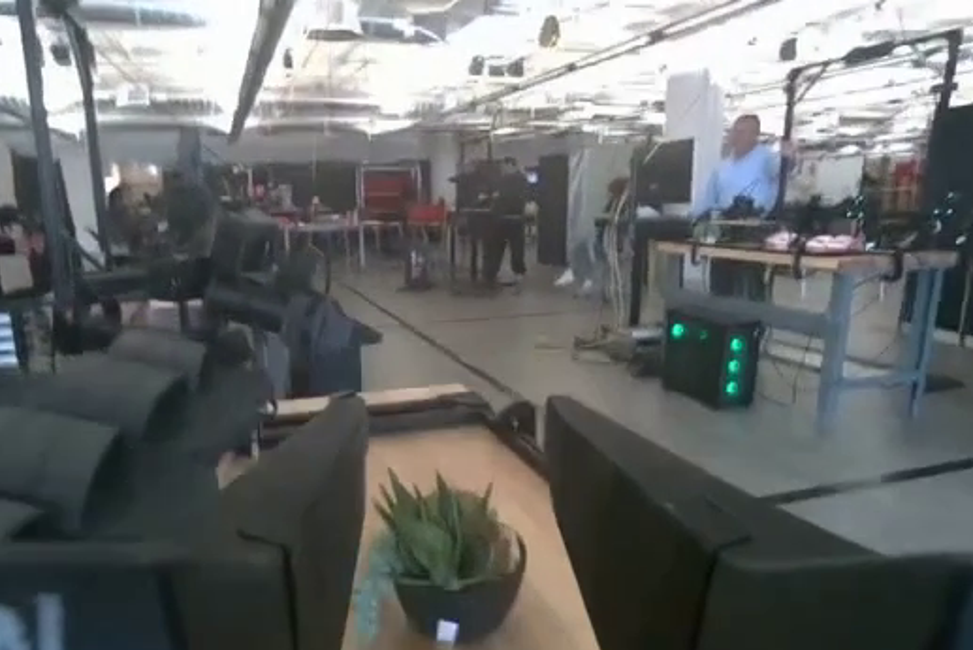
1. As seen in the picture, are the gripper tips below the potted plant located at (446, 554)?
No.
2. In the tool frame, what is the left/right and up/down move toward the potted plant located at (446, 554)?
0.9 inches to the right, then 8.6 inches down.
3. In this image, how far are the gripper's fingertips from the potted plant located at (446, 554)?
12.5 inches.
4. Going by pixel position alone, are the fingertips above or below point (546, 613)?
Above.
